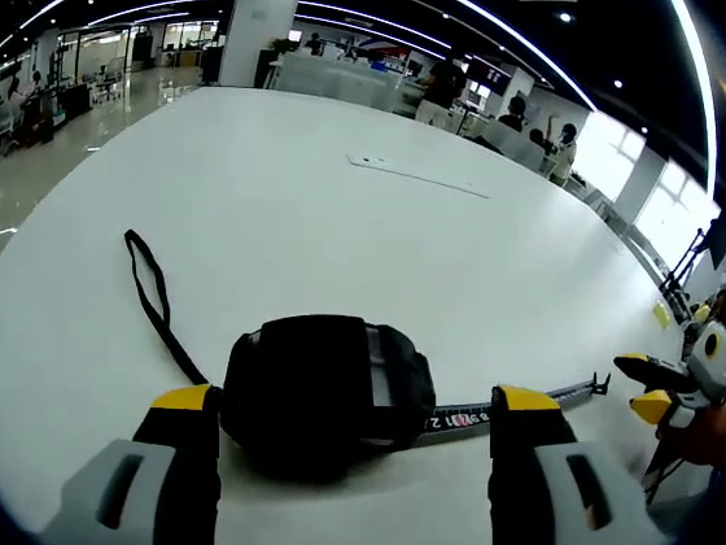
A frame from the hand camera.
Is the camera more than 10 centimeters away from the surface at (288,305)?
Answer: Yes
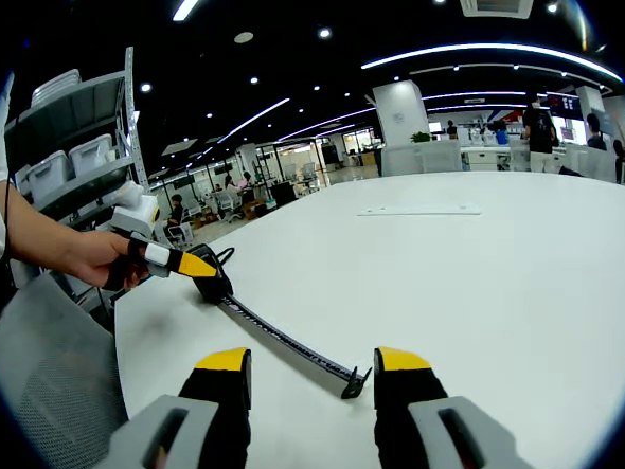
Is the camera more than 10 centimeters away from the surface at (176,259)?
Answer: Yes
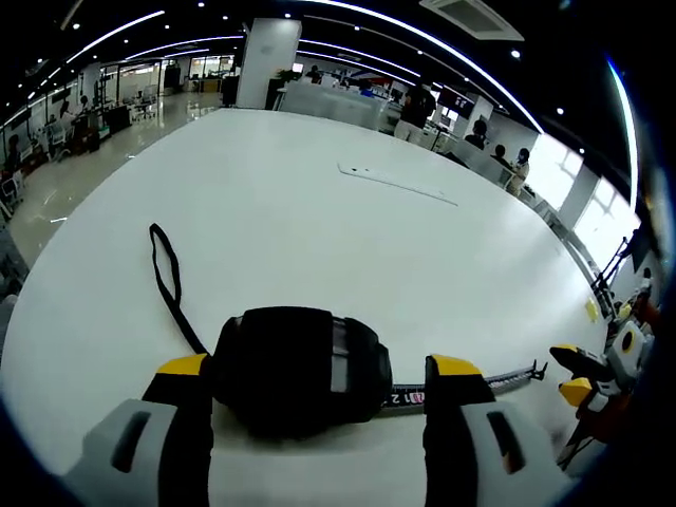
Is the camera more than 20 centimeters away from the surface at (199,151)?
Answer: Yes
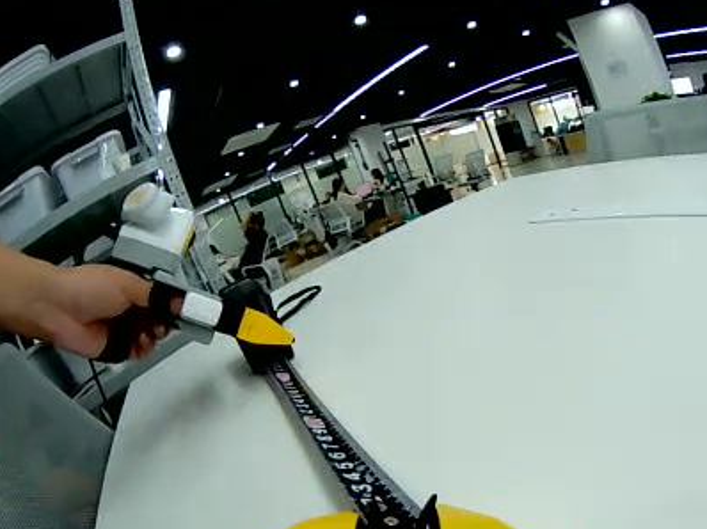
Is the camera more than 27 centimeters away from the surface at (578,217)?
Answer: Yes
